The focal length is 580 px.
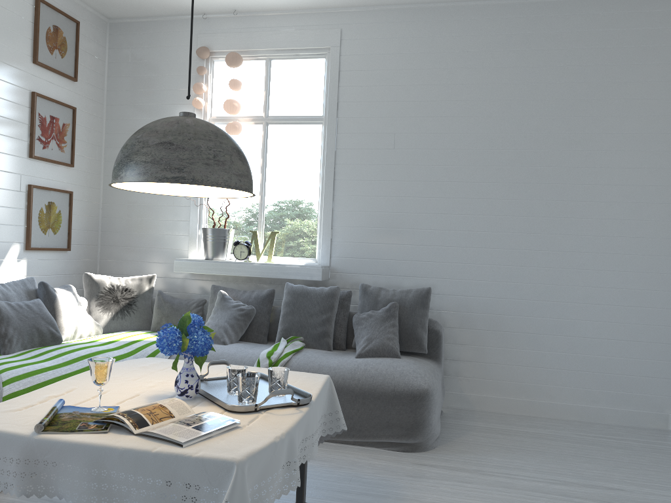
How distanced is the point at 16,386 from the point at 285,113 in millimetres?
3504

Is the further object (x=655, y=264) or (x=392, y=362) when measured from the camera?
(x=655, y=264)

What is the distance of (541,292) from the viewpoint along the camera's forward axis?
514cm

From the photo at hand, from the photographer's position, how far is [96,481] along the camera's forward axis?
1.82 meters

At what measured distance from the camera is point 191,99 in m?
5.89

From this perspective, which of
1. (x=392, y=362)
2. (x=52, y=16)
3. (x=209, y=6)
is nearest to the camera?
(x=392, y=362)

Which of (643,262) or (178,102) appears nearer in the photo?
(643,262)

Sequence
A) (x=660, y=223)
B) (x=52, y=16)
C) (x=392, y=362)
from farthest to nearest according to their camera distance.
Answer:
(x=52, y=16), (x=660, y=223), (x=392, y=362)

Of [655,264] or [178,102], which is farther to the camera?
[178,102]

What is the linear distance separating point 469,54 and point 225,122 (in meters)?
2.45

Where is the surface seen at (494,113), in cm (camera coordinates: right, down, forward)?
(143, -134, 522)

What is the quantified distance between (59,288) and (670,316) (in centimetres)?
517

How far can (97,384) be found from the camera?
2.15 metres

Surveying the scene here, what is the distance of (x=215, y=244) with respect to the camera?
5574 mm

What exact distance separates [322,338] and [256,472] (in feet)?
9.82

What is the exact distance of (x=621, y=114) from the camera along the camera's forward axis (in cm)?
499

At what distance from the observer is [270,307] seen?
207 inches

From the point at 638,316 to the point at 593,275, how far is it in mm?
503

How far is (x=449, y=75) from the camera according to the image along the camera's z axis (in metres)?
5.31

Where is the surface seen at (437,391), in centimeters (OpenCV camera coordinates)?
(75, 95, 425)

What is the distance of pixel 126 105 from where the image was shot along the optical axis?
6.06 meters

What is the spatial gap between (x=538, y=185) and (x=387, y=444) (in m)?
2.66

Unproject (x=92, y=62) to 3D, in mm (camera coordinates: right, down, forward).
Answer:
(-2461, -2023, 5889)
